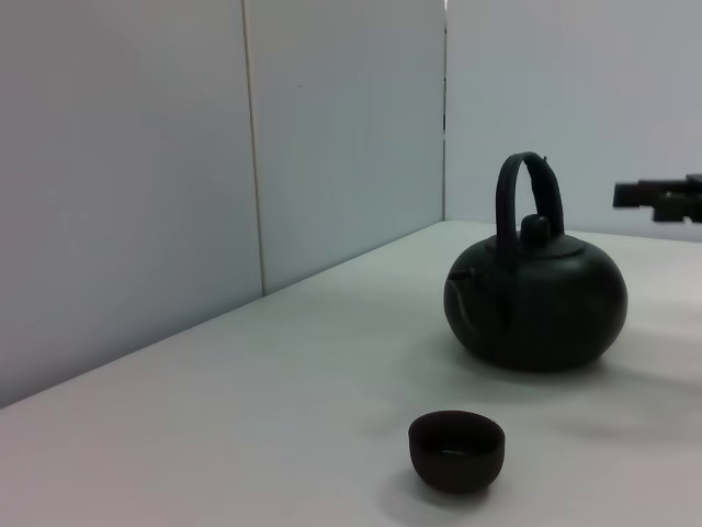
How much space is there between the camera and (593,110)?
861 mm

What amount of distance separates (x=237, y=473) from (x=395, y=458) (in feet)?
0.301

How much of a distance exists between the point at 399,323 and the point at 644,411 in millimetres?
226

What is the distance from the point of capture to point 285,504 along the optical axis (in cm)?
35.6

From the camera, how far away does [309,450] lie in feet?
1.330

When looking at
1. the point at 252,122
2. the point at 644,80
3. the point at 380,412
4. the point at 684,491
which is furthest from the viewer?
the point at 644,80

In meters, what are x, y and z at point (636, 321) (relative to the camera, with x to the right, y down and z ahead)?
(0.254, 0.048, 0.585)

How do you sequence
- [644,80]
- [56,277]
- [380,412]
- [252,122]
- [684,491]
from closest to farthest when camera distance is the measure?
1. [684,491]
2. [380,412]
3. [56,277]
4. [252,122]
5. [644,80]

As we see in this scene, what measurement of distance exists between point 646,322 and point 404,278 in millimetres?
252

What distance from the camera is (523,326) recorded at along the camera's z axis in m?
0.466

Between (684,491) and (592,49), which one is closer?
(684,491)

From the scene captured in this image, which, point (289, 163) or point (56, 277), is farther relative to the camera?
point (289, 163)

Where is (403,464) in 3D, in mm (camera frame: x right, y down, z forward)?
(34, 115, 387)

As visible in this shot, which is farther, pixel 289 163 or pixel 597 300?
pixel 289 163

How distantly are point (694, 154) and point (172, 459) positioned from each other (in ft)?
2.334

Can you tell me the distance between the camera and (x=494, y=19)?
901 millimetres

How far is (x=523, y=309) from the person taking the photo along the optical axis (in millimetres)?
465

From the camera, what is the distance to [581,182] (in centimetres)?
89.6

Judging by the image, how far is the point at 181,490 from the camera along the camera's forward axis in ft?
1.224

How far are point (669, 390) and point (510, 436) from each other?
13.1cm

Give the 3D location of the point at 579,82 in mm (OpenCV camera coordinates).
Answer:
(302, -235, 862)

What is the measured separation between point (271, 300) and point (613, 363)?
0.331 meters

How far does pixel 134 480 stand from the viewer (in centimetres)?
38.3
